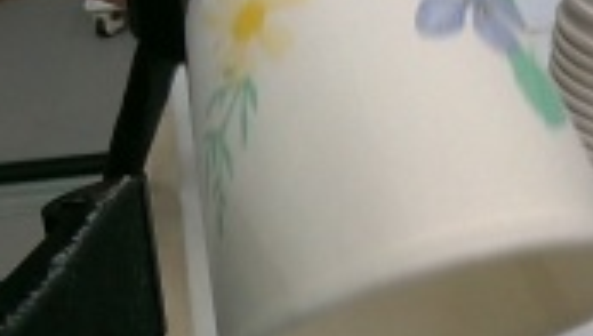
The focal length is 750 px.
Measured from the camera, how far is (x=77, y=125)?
1.718 meters

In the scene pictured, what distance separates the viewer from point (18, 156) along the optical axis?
63.64 inches

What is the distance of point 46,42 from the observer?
6.913 ft

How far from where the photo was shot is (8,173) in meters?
1.546

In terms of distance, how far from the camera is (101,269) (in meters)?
0.092
